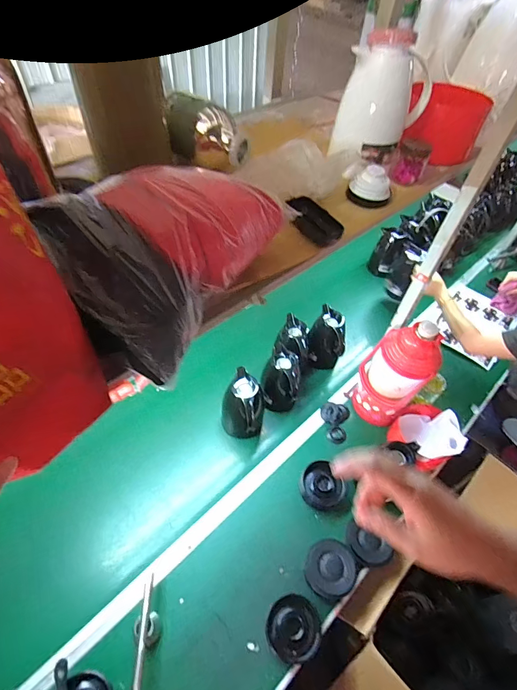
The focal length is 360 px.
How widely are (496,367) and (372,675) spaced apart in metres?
1.06

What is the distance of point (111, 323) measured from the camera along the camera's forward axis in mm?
319

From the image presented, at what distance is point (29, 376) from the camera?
0.871ft

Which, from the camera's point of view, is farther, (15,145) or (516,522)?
(516,522)

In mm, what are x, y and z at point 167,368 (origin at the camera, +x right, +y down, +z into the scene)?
(-84, 22, 333)

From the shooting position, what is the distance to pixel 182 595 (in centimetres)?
85.4

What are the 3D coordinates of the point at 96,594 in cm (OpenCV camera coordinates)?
(-39.5, 60.9, 88.4)

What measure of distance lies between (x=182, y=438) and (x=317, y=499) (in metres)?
0.43

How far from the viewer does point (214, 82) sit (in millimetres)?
976

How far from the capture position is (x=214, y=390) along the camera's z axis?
119.7 cm

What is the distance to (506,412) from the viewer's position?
1355 millimetres

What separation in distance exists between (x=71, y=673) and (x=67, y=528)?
0.944 feet

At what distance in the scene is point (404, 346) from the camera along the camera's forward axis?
37.53 inches

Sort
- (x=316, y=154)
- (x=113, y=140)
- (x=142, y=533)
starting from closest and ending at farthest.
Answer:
(x=113, y=140) → (x=316, y=154) → (x=142, y=533)

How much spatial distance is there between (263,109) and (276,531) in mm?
1079

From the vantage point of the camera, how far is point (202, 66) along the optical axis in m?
0.90

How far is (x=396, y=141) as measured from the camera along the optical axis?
2.176 feet

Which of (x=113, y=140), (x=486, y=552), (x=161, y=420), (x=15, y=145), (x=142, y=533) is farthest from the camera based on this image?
(x=161, y=420)

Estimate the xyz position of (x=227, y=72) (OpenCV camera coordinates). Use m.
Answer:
(-0.085, -0.742, 0.986)

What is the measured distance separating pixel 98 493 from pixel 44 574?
199 millimetres

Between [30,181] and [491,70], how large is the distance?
37.42 inches

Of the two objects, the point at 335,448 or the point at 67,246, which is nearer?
the point at 67,246

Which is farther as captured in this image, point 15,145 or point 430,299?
point 430,299
